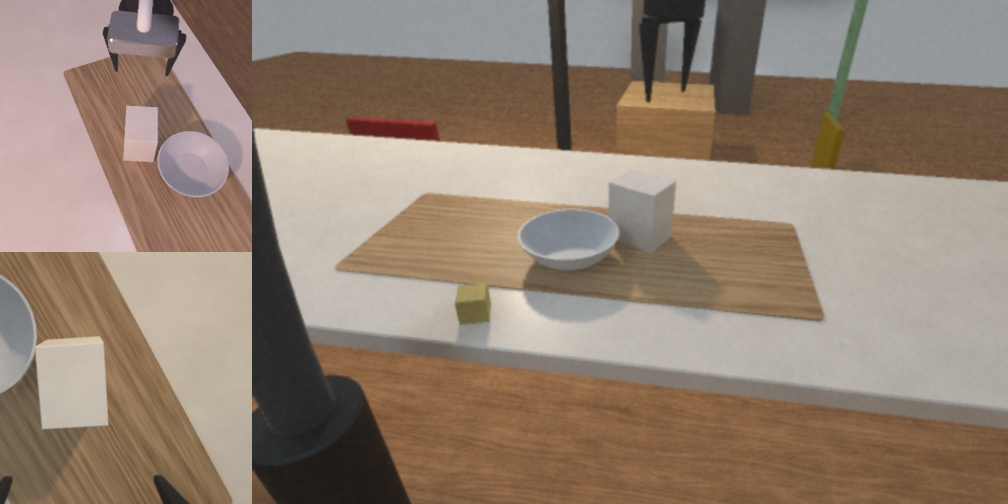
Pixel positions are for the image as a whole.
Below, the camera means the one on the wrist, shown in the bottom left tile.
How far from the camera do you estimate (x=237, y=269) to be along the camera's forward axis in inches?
14.44

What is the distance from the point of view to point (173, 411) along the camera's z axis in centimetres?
38.6

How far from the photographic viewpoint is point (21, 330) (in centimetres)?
33.5

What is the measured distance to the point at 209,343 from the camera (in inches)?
14.91

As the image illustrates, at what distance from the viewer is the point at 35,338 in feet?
1.026

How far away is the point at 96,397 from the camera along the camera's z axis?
0.922ft

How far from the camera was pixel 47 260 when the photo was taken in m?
0.337

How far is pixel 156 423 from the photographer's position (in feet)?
1.268
